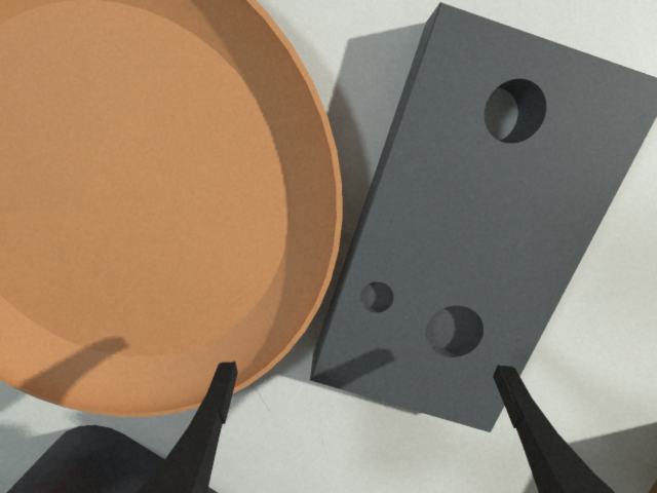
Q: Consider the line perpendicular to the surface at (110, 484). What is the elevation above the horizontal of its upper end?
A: 0°
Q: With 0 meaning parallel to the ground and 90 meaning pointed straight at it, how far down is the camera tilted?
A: 74°
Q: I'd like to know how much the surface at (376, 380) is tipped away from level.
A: 0°
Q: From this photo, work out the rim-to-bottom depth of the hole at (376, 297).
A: 4 mm
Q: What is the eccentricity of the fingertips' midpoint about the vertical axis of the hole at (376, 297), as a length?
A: 13 mm
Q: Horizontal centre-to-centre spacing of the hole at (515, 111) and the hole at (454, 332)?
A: 70 mm
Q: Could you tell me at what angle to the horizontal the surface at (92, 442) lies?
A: 90°
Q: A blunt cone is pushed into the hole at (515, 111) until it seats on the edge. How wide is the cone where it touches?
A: 17 mm
